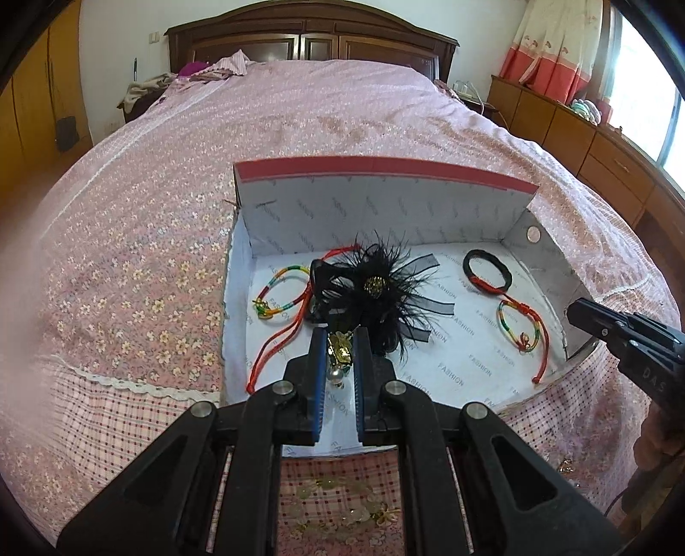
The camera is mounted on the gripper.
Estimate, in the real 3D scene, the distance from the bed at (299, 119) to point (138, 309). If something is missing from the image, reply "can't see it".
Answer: 457 millimetres
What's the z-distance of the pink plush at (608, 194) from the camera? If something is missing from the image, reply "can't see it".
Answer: can't see it
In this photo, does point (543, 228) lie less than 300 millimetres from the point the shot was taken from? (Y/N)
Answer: Y
